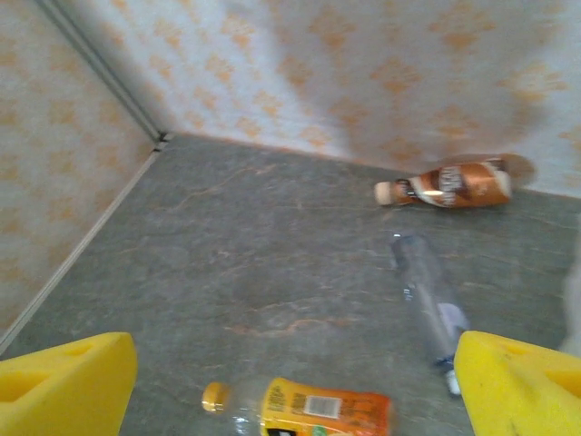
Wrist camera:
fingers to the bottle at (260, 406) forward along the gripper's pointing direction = 16.8 cm
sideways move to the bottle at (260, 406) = 3.4 cm to the left
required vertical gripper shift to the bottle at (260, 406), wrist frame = 25.9 cm down
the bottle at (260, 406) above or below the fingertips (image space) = below
